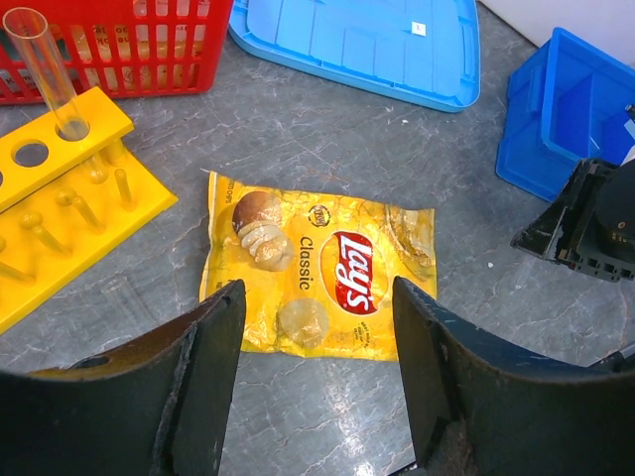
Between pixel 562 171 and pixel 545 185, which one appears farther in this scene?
pixel 545 185

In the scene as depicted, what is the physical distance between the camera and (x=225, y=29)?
0.325 meters

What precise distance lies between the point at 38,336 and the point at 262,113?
0.296 metres

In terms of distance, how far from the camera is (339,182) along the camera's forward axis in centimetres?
43.2

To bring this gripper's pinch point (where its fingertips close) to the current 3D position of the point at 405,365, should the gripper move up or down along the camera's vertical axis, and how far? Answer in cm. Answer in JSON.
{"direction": "down", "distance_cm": 2.1}

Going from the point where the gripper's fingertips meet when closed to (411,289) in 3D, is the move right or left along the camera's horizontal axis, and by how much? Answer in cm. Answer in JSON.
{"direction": "right", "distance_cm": 3.2}

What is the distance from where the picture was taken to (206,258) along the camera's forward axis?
346mm

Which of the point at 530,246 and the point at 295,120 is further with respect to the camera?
the point at 295,120

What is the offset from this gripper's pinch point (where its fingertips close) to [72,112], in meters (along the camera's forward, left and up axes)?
(0.103, 0.162, 0.103)

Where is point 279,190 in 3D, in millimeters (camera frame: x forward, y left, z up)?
(385, 44, 48)

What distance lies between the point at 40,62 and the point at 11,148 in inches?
3.44

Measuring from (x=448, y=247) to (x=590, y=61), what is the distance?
334mm

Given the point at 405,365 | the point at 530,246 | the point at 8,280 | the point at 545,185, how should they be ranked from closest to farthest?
the point at 405,365 < the point at 8,280 < the point at 530,246 < the point at 545,185

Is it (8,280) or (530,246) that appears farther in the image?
(530,246)

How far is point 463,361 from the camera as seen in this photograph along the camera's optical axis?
0.249 feet

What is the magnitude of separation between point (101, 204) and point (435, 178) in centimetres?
36.0

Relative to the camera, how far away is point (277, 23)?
0.461 meters

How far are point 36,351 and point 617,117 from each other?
0.760 m

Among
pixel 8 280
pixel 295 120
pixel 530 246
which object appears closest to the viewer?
pixel 8 280

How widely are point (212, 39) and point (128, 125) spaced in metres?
0.108

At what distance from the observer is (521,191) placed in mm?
508

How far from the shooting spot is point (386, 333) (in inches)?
14.63

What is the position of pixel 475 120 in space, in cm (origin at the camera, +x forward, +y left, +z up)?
(52.3, -20.6, 16.1)

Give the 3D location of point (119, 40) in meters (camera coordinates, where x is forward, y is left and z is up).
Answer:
(0.307, 0.163, 0.159)

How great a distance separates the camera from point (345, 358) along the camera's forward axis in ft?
1.234

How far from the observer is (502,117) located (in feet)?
1.772

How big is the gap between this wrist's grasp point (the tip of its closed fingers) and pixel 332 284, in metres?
0.226
